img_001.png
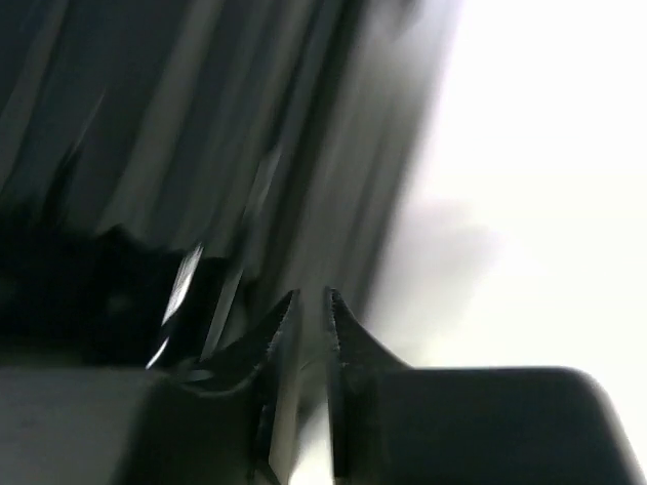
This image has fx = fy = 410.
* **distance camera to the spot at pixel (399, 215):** 26.0 centimetres
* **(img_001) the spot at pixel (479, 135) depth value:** 24.4 centimetres
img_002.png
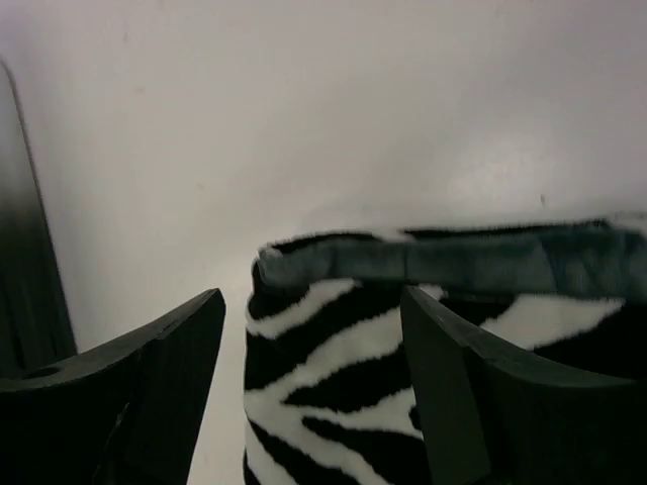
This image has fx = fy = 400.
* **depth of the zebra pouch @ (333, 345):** 24.1 centimetres
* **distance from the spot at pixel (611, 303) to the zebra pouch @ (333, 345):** 14.5 centimetres
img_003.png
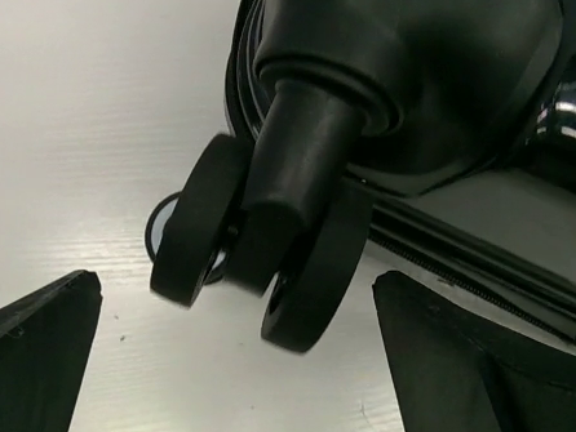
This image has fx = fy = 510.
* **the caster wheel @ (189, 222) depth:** 13.9 centimetres
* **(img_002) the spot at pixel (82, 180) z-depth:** 36.7 centimetres
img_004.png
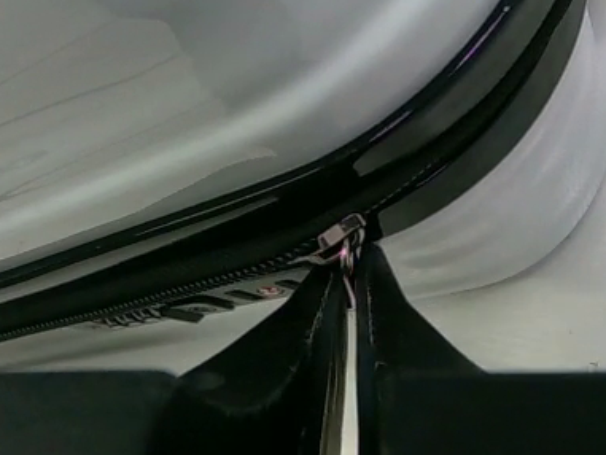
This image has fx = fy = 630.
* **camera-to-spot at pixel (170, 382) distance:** 3.6 centimetres
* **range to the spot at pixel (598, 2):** 22.1 centimetres
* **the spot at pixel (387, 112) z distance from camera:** 10.1 centimetres
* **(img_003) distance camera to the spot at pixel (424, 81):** 13.1 centimetres
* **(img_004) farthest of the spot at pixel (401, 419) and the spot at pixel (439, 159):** The spot at pixel (439, 159)
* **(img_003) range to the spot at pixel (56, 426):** 11.2 centimetres
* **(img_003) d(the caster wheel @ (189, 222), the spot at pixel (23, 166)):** 23.6 centimetres
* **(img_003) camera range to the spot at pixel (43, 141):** 32.5 centimetres
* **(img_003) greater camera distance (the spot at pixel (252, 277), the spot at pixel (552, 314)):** The spot at pixel (552, 314)
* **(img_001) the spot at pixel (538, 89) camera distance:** 23.2 centimetres
